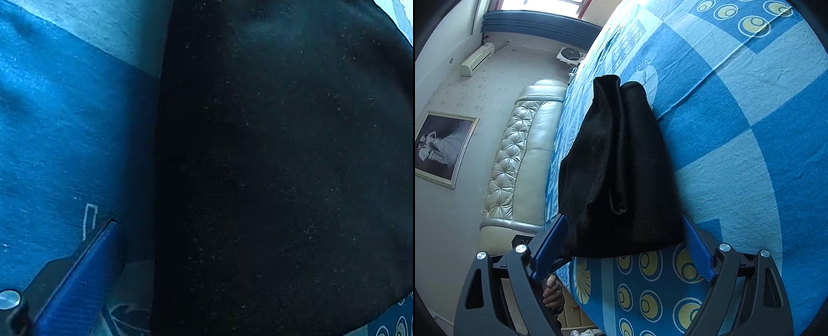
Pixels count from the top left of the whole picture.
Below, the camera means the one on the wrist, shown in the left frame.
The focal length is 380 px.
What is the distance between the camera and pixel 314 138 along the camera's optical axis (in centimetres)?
15.1

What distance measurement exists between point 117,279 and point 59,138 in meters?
0.046

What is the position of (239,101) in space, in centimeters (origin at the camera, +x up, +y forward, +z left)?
(2.2, 12.7, -1.1)

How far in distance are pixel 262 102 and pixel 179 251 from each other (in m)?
0.061

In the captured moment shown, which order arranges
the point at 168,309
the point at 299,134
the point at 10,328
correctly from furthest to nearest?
the point at 299,134
the point at 168,309
the point at 10,328

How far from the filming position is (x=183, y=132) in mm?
120

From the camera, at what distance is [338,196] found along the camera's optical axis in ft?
0.505

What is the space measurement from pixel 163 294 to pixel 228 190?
0.128ft

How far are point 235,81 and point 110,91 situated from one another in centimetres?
4.3

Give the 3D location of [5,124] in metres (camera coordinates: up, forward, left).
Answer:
(0.010, 0.098, 0.058)

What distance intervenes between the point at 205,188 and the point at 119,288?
4.2cm

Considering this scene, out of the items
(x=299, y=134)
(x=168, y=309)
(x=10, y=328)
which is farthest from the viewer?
(x=299, y=134)

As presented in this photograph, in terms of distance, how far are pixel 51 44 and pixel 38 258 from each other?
65 mm

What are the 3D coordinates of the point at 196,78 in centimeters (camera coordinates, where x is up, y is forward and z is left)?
(2.9, 12.3, 0.4)

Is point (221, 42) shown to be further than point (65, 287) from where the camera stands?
Yes

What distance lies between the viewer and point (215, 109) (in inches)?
4.81

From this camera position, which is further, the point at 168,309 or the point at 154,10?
the point at 154,10

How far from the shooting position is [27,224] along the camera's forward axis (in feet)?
0.323

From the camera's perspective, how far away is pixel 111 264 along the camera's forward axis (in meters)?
0.108

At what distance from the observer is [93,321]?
3.78 inches

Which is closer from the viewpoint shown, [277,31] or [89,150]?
[89,150]

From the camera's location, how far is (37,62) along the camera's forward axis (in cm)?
10.7

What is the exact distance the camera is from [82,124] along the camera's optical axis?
11.6 cm
